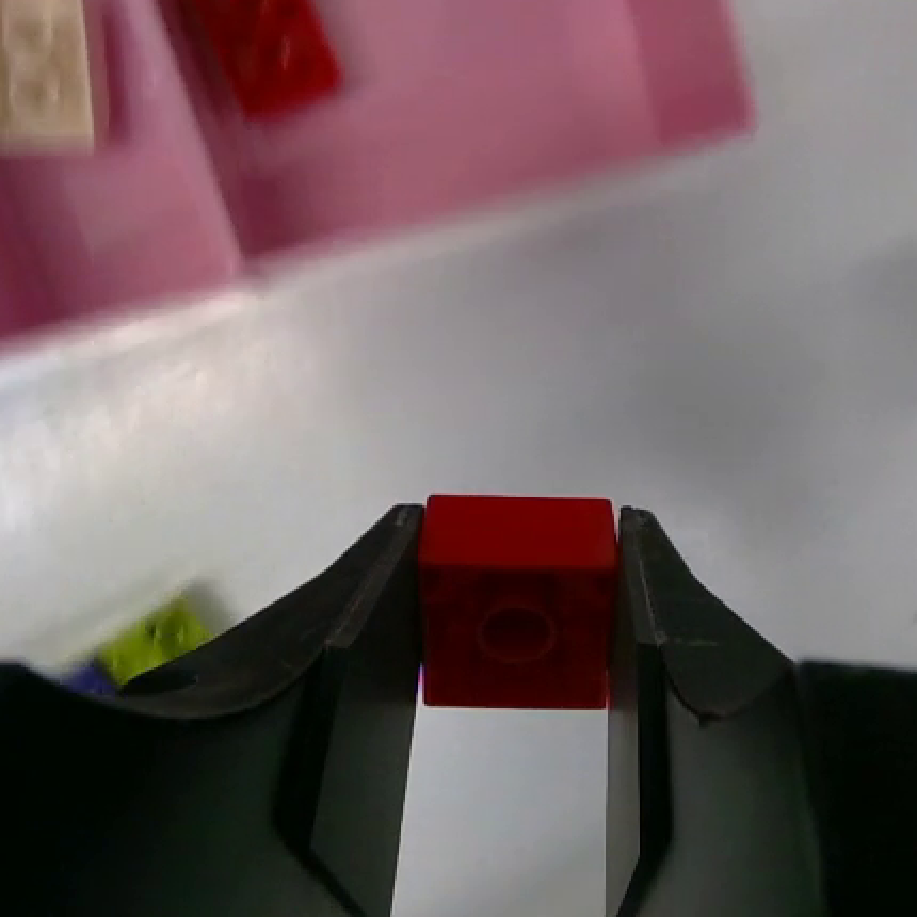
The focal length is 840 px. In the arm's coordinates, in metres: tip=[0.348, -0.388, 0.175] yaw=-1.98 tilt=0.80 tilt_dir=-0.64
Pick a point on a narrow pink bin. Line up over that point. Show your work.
Narrow pink bin: at (69, 216)
Spot straight below the gripper: (503, 530)
Error right in the image ≈ -0.113 m
Error up in the image ≈ 0.073 m
Image right, in the arm's axes = (cos(yaw), sin(yaw)) = (cos(-1.98), sin(-1.98)) = (-0.398, -0.917)
Image up, in the arm's axes = (-sin(yaw), cos(yaw)) = (0.917, -0.398)
Move = error right * image right + error up * image up = -0.113 * (-0.398, -0.917) + 0.073 * (0.917, -0.398) = (0.112, 0.075) m
Goal = tip + move = (0.348, -0.388) + (0.112, 0.075) = (0.460, -0.313) m
Distance to move = sqrt(0.112^2 + 0.075^2) = 0.135 m
Lined up before the move (within 0.02 m)? 0.135 >= 0.02, so no
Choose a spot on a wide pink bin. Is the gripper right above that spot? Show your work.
Wide pink bin: at (495, 111)
Spot straight below the gripper: (503, 530)
Error right in the image ≈ 0.024 m
Error up in the image ≈ 0.112 m
Image right, in the arm's axes = (cos(yaw), sin(yaw)) = (cos(-1.98), sin(-1.98)) = (-0.398, -0.917)
Image up, in the arm's axes = (-sin(yaw), cos(yaw)) = (0.917, -0.398)
Move = error right * image right + error up * image up = 0.024 * (-0.398, -0.917) + 0.112 * (0.917, -0.398) = (0.093, -0.067) m
Goal = tip + move = (0.348, -0.388) + (0.093, -0.067) = (0.441, -0.455) m
Distance to move = sqrt(0.093^2 + (-0.067)^2) = 0.115 m
Lined up (within 0.02 m)? 0.115 >= 0.02, so no
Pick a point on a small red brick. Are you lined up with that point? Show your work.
Small red brick: at (519, 625)
Spot straight below the gripper: (503, 530)
Error right in the image ≈ -0.001 m
Error up in the image ≈ -0.010 m
Image right, in the arm's axes = (cos(yaw), sin(yaw)) = (cos(-1.98), sin(-1.98)) = (-0.398, -0.917)
Image up, in the arm's axes = (-sin(yaw), cos(yaw)) = (0.917, -0.398)
Move = error right * image right + error up * image up = -0.001 * (-0.398, -0.917) + (-0.010) * (0.917, -0.398) = (-0.009, 0.005) m
Goal = tip + move = (0.348, -0.388) + (-0.009, 0.005) = (0.339, -0.383) m
Distance to move = sqrt((-0.009)^2 + 0.005^2) = 0.010 m
Lined up (within 0.02 m)? 0.010 < 0.02, so yes
